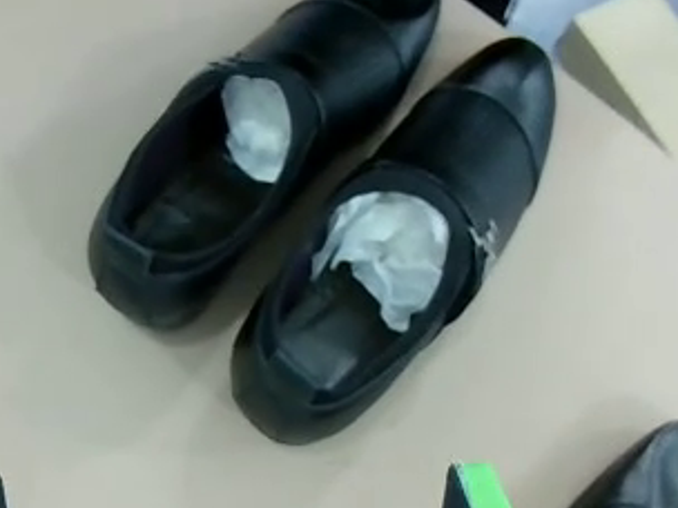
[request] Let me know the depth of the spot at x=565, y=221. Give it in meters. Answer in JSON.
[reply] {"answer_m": 0.475}
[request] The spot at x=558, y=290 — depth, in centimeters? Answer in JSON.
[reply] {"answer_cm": 46.2}
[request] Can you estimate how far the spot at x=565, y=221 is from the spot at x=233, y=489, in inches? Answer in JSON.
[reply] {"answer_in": 9.7}
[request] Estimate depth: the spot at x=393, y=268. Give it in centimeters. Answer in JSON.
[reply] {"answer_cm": 39.6}
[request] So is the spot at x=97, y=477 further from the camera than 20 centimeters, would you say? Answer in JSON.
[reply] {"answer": true}
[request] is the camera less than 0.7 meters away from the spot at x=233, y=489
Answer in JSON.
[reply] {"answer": true}
